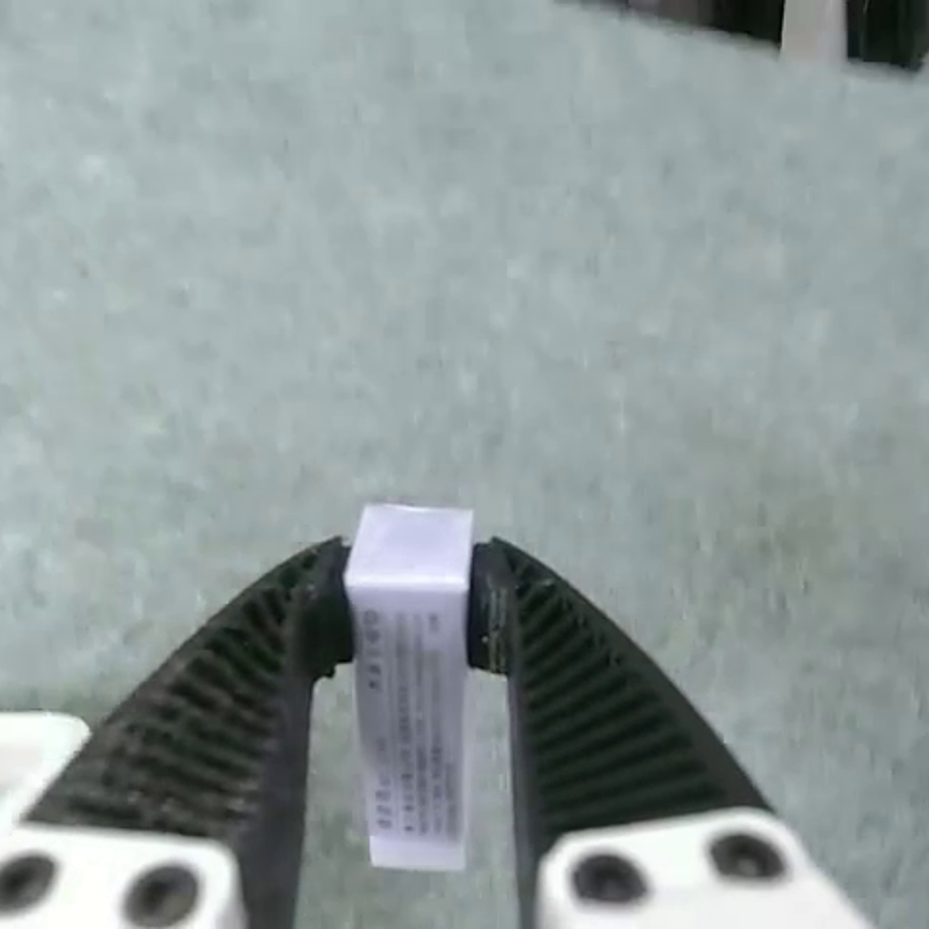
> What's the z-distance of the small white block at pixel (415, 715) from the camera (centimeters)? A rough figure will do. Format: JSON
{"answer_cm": 14}
